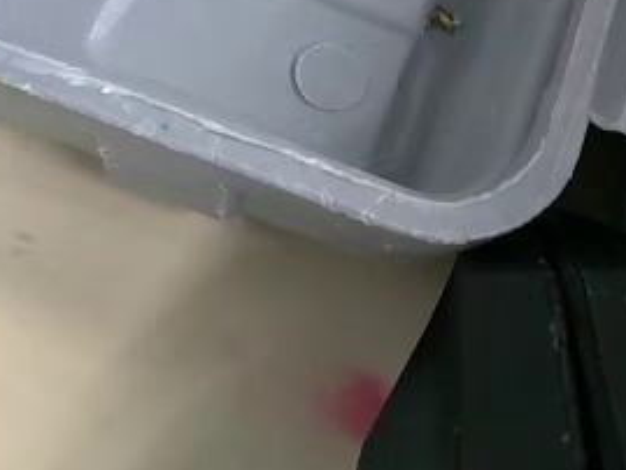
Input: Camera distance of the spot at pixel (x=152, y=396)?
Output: It's 0.102 m away.
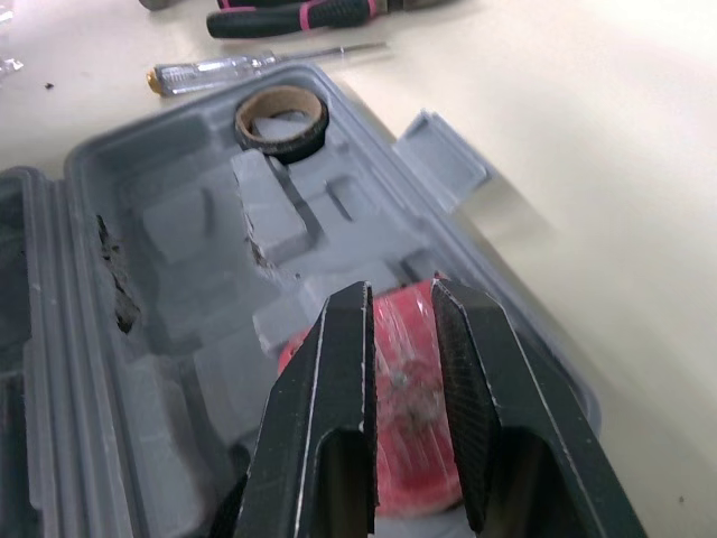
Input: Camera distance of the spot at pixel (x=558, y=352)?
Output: It's 0.124 m away.
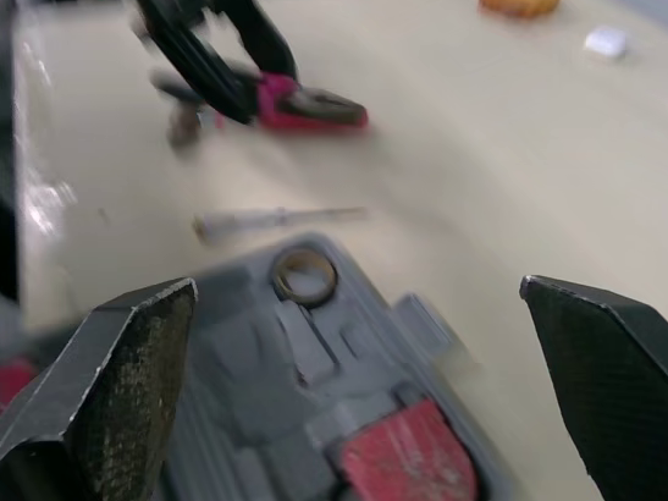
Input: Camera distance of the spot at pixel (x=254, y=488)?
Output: It's 0.220 m away.
